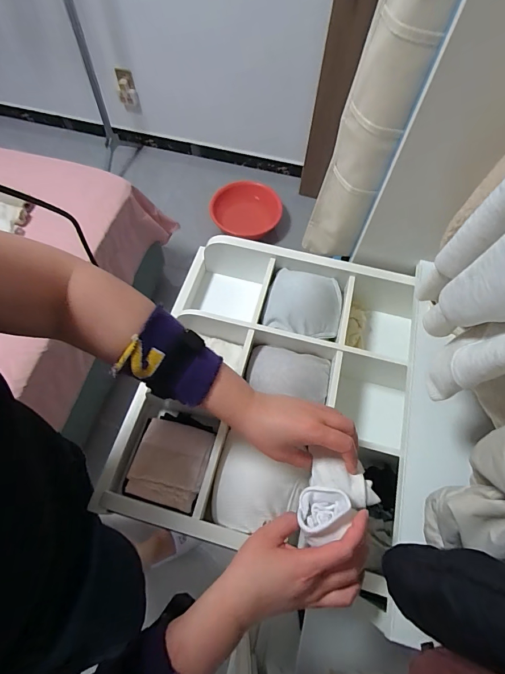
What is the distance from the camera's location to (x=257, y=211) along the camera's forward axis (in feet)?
5.984

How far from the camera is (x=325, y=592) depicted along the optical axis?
13.90 inches

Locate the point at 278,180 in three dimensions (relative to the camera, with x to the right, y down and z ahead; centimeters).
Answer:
(14.5, -88.0, 203.2)

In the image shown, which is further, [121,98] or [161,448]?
[121,98]

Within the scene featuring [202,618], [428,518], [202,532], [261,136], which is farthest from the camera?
[261,136]

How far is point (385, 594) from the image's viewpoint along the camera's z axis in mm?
399

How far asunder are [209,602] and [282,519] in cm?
10.0

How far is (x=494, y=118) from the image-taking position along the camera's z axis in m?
0.417

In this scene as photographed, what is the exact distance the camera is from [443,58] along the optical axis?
369mm

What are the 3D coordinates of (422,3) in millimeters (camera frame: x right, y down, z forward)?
(164, -323, 350)

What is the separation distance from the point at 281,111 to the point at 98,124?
3.835 feet

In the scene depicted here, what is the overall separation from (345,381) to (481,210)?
1.183 feet

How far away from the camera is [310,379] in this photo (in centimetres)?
52.4

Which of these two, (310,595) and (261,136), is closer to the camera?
(310,595)

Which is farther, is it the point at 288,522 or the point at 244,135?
the point at 244,135

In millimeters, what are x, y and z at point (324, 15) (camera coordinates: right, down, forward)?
(276, -1230, 1386)

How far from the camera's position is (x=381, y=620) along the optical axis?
0.398 m

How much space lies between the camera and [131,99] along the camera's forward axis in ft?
6.409

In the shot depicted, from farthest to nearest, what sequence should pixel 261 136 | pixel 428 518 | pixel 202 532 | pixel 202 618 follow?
pixel 261 136 > pixel 202 532 > pixel 428 518 > pixel 202 618

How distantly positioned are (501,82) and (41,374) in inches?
44.12

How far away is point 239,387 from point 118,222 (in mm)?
1063

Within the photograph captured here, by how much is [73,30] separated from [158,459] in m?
2.235

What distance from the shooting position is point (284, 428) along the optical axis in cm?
38.3
